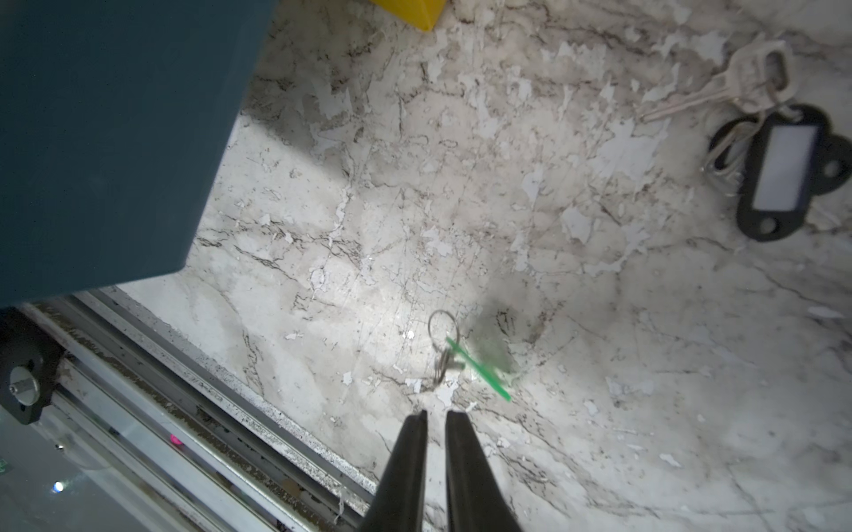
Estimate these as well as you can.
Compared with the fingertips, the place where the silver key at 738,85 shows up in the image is higher.
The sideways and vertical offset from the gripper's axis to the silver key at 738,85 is 12.6 cm right and 9.5 cm up.
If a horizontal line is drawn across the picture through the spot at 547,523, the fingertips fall above it.
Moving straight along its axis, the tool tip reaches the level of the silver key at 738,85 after 7.8 cm.
